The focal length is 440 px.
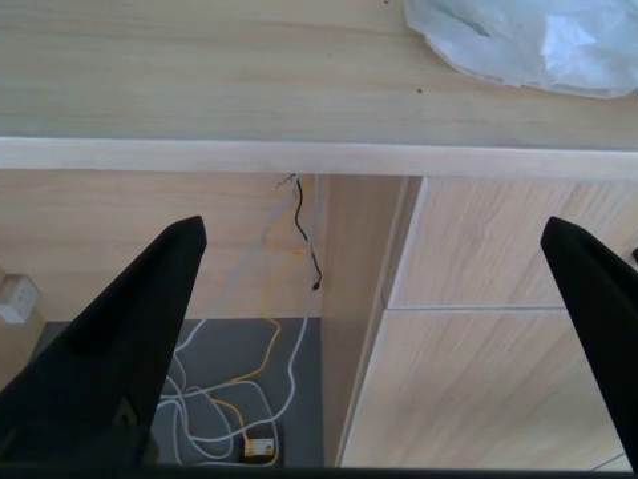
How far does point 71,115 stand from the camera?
8.65 inches

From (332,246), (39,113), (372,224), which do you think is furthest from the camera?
(332,246)

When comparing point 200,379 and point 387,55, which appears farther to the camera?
point 200,379

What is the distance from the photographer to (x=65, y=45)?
0.255 meters

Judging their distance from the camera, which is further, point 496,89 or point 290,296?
point 290,296

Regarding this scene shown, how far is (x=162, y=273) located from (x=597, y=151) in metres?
0.226

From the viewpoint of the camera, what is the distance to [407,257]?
28.5 centimetres

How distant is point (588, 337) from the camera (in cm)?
10.3

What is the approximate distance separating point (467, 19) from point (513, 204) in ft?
0.365

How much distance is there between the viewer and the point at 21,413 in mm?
70

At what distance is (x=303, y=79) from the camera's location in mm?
250

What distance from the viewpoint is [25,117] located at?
0.217 m

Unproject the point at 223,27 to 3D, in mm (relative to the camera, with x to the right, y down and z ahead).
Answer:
(-60, -135, 281)

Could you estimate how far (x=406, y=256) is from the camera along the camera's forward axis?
284 mm

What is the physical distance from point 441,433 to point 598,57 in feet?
1.556

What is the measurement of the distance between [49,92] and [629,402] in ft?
0.887

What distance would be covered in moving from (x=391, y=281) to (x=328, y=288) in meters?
0.530

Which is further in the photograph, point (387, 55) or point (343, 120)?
point (387, 55)

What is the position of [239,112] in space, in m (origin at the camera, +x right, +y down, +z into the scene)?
(-0.040, -0.065, 0.228)

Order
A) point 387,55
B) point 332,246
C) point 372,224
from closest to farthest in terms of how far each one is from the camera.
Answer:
point 387,55 → point 372,224 → point 332,246

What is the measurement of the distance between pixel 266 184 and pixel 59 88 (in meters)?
0.623

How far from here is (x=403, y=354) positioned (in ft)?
1.256

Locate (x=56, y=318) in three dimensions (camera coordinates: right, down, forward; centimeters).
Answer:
(-69.2, 21.0, 118.2)
